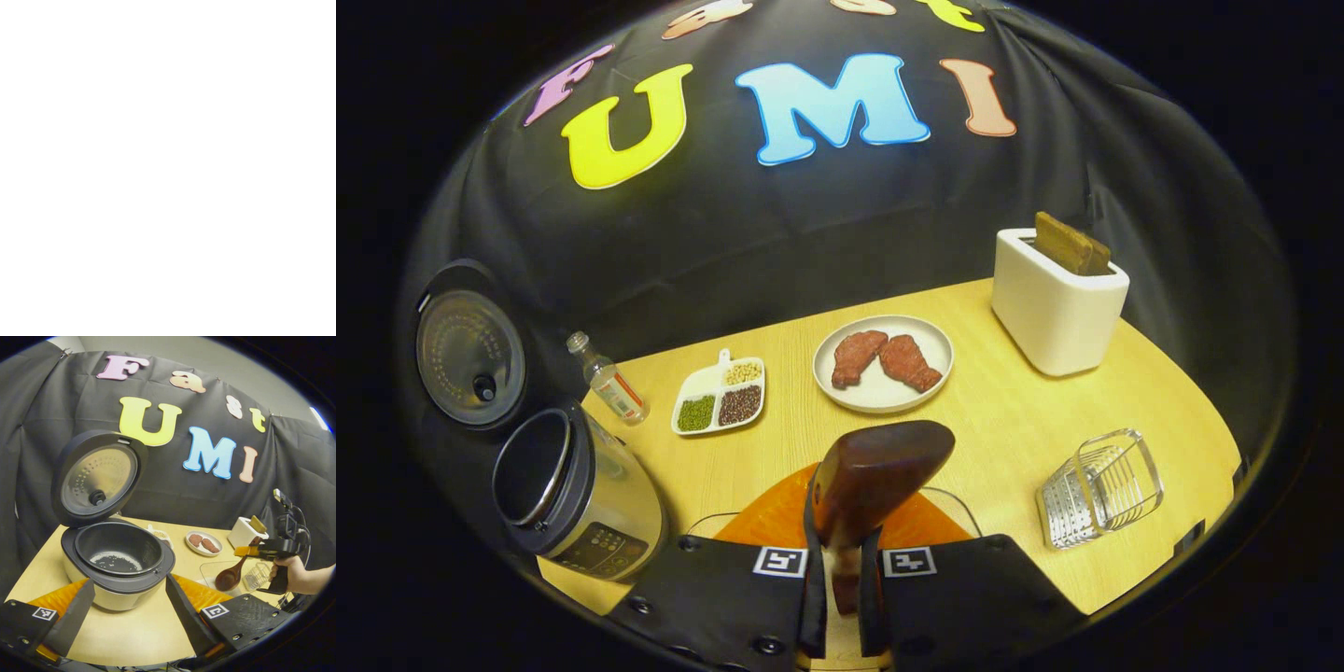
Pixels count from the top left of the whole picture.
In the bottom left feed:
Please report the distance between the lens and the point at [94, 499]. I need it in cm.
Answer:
It's roughly 33.1 centimetres from the lens.
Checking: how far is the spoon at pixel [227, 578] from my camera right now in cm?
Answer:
Approximately 38.0 centimetres.
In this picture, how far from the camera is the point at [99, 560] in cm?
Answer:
I'd say 36.2 centimetres.
